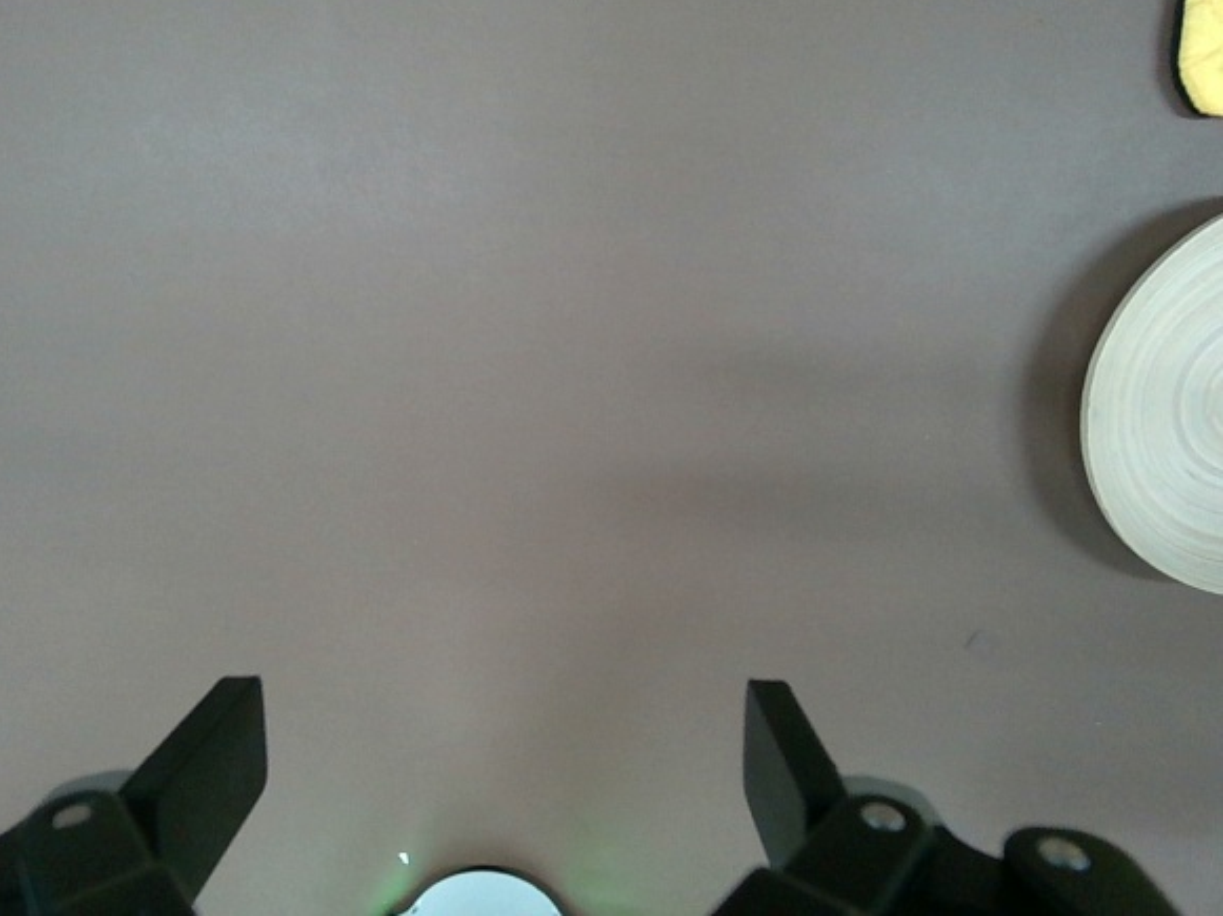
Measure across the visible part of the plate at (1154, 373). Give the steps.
Real size ≈ 22.8 cm
Edges: (1152, 266), (1152, 565)
Apparent size = 565 - 266 = 299 px
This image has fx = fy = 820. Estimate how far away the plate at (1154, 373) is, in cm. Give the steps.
Distance from the camera = focal length × real size / apparent size = 820 × 22.8 / 299 = 62.5 cm
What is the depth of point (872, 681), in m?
0.674
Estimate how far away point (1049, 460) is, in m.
0.634
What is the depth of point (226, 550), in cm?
65.7
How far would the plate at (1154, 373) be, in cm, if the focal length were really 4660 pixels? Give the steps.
Distance from the camera = focal length × real size / apparent size = 4660 × 22.8 / 299 = 355.3 cm
